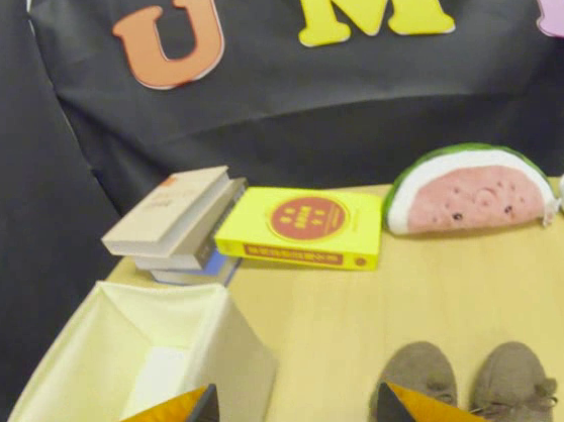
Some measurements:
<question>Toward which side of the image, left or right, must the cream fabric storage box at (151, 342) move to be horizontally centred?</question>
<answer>right</answer>
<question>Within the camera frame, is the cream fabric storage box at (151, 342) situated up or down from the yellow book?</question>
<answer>down</answer>
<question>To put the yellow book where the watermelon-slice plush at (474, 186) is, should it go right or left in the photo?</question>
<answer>right</answer>
